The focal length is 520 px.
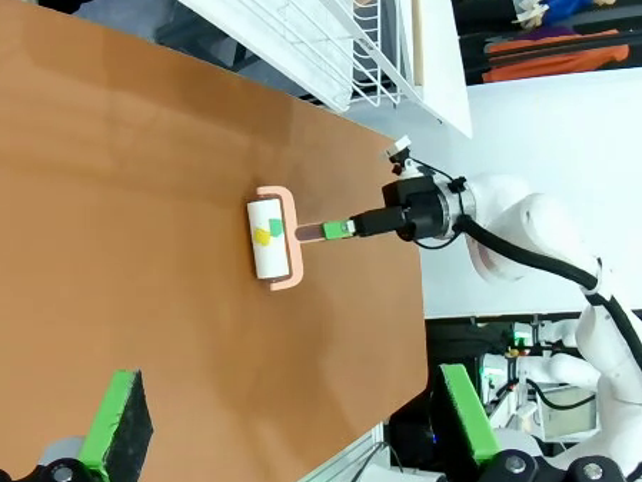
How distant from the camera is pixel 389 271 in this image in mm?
1083

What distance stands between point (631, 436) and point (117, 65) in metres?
0.842

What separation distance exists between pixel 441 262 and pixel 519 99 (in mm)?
718

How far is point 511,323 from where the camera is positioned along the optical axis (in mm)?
2188

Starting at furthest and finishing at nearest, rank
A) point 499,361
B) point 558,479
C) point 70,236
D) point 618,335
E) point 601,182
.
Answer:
point 499,361
point 601,182
point 618,335
point 70,236
point 558,479

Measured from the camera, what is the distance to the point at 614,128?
173.0 cm

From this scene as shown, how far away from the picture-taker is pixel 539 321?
2.166m

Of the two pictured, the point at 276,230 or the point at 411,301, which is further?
the point at 411,301

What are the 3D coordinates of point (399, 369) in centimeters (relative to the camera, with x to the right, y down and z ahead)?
(17.2, 27.8, 109.3)

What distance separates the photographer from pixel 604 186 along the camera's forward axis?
1.752 m

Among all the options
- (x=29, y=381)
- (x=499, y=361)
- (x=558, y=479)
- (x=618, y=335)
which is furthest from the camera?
(x=499, y=361)

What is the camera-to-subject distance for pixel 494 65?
2271 millimetres

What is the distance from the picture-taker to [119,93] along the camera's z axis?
507 mm

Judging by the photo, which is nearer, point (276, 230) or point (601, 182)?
point (276, 230)

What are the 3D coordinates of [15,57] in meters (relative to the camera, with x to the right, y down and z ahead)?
(-0.278, -0.169, 0.397)

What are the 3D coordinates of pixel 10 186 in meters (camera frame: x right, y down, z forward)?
(-0.267, -0.047, 0.391)

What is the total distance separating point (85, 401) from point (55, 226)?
0.540 ft

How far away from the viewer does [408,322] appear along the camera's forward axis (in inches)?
45.38

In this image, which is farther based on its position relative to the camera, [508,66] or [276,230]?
[508,66]

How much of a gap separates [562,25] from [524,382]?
1863 millimetres

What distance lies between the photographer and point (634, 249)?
5.576 feet

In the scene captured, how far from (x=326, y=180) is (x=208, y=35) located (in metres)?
1.144

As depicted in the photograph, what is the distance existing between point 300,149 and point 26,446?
1.942ft
